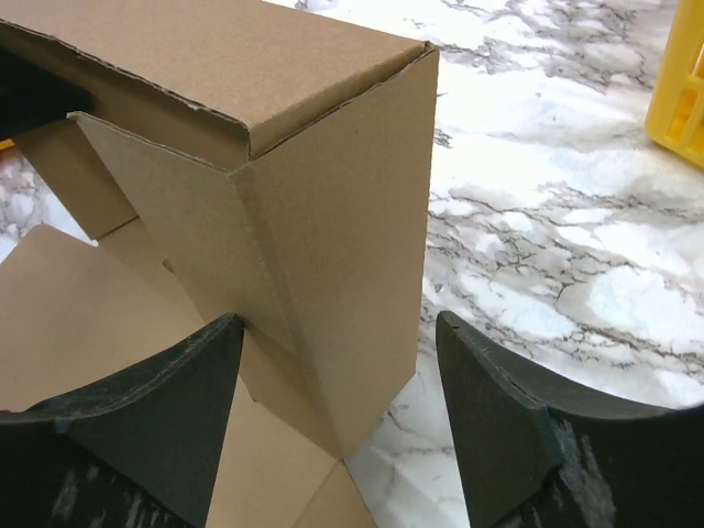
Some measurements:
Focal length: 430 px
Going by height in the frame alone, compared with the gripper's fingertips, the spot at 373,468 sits lower.
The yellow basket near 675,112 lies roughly 10.0 inches from the fingertips.
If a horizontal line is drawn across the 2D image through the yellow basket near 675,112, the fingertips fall below it.
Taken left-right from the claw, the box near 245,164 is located 0.7 inches left.
